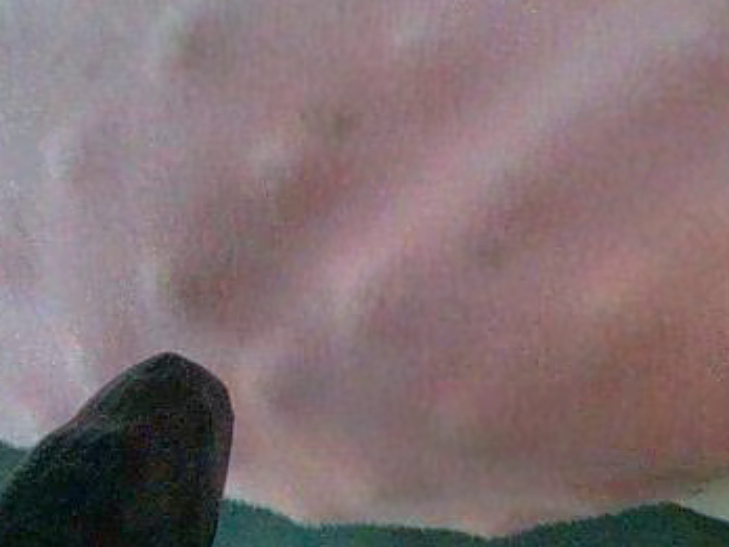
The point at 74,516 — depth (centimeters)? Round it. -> About 7 cm.
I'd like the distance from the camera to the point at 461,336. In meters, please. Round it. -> The point at 461,336 sits about 0.09 m away.
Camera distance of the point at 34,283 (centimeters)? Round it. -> It's roughly 12 cm from the lens.
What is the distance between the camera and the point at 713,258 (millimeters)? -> I'd say 78 mm.
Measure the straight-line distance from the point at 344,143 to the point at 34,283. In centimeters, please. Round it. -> Best guess: 5 cm.
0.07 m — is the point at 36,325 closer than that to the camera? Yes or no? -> no
